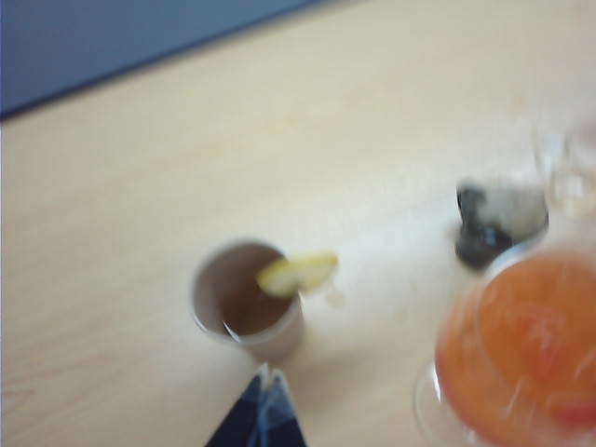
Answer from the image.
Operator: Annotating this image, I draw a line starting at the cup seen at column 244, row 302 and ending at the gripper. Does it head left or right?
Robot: Right
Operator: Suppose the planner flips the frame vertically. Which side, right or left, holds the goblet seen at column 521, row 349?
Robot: Right
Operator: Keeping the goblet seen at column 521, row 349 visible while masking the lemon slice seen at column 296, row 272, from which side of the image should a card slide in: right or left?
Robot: Left
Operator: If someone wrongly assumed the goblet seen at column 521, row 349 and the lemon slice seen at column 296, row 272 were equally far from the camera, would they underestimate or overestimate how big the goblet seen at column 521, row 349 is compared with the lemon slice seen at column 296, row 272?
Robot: Overestimate
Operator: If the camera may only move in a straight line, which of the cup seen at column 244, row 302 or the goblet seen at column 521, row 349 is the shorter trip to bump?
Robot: The goblet
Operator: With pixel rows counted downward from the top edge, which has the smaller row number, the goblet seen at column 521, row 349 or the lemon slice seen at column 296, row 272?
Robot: The lemon slice
